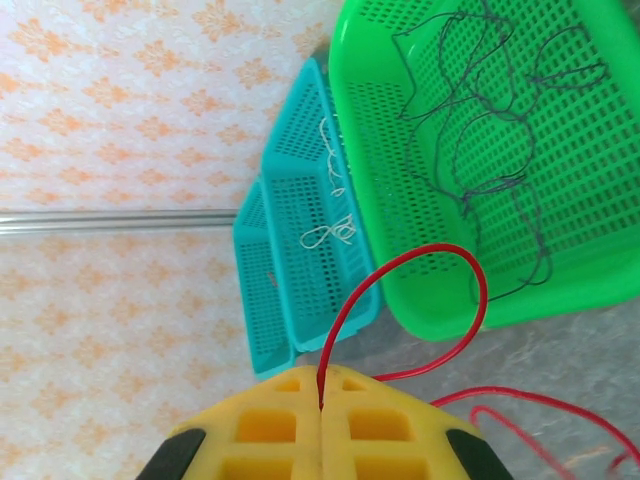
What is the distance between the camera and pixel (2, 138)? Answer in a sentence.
In camera coordinates, pixel (2, 138) has a depth of 55.7 centimeters.
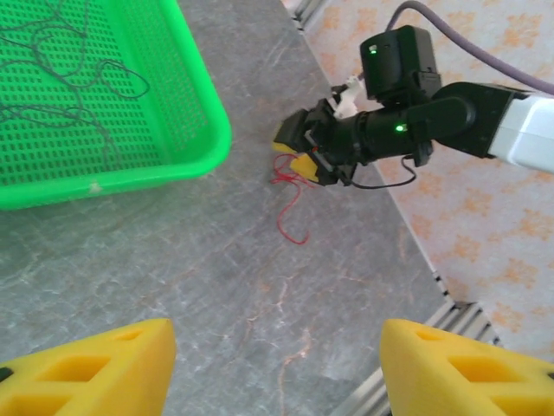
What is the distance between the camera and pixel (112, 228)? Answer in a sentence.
In camera coordinates, pixel (112, 228) has a depth of 35.5 centimeters.
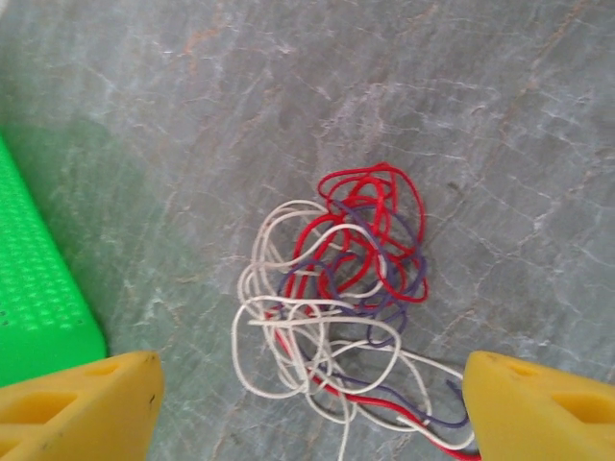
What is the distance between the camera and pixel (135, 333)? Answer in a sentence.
In camera coordinates, pixel (135, 333) has a depth of 26.1 centimeters.
